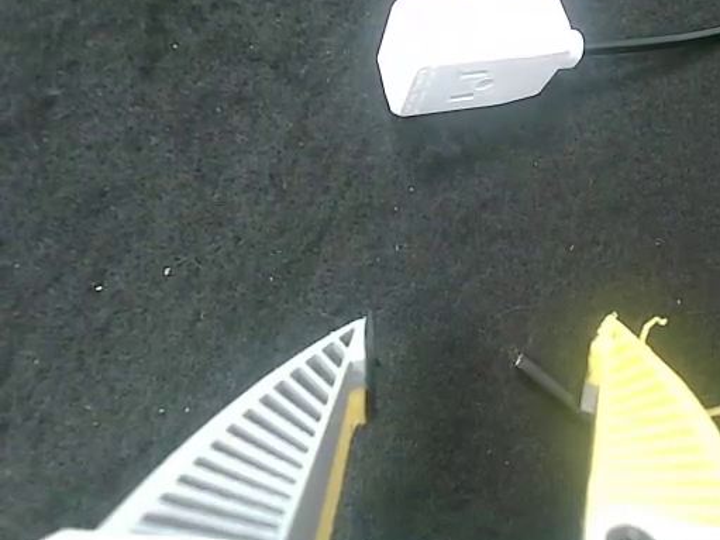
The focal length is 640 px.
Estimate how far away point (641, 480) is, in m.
0.090
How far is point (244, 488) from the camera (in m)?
0.084
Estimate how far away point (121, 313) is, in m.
0.166
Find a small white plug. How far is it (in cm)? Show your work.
Location: (455, 51)
Endpoints: (377, 59), (579, 35)
Apparent size = sqrt((579 - 377)**2 + (59 - 35)**2) = 203 px
Actual size ~ 5.8 cm
Distance = focal length * actual size / apparent size = 640 * 5.8 / 203 = 18.3 cm
